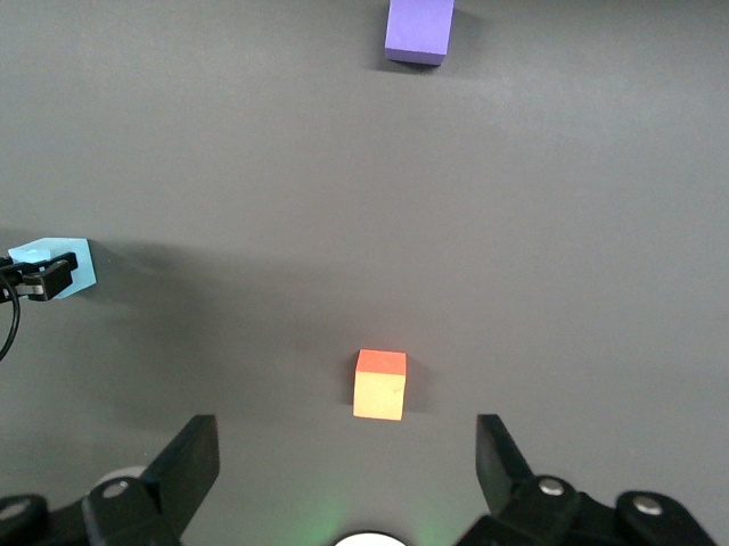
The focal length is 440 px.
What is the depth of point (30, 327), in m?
0.614
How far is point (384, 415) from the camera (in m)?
0.539
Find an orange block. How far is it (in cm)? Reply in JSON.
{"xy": [381, 385], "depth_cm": 52.6}
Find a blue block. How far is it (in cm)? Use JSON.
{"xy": [82, 264], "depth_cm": 55.8}
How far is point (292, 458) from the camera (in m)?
0.637
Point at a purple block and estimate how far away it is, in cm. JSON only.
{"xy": [419, 32], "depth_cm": 42.6}
